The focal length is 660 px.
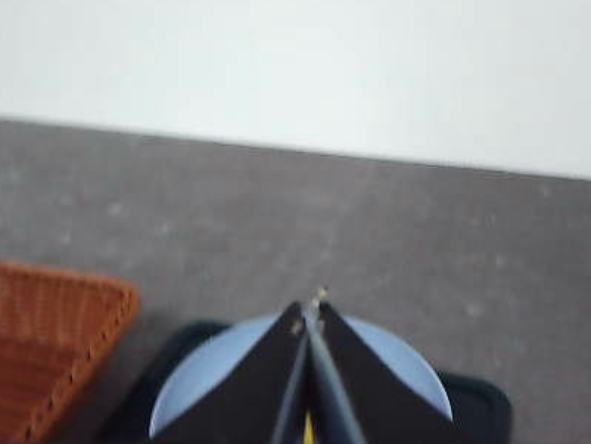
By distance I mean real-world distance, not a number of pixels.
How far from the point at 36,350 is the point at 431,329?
323 mm

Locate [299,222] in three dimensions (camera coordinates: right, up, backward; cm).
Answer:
(0.5, 0.0, -71.3)

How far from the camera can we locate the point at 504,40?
2.342 ft

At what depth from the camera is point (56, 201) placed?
2.546 ft

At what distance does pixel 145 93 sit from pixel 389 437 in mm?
868

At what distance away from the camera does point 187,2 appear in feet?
2.656

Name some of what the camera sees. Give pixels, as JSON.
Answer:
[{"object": "plate", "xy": [201, 393]}]

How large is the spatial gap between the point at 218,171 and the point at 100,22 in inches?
10.13

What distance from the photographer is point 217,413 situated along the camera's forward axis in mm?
88

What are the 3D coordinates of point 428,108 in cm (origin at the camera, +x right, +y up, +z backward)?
(15.8, 13.5, -78.3)

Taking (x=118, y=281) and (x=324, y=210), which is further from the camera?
(x=324, y=210)

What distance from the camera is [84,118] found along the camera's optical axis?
3.122ft

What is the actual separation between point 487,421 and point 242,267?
0.898 ft

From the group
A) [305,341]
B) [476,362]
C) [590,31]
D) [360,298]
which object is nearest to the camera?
[305,341]

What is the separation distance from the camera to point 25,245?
0.697 metres

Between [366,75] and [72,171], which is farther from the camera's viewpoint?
[72,171]

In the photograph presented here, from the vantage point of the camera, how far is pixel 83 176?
82.5cm

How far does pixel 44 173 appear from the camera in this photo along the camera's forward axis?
0.838 m
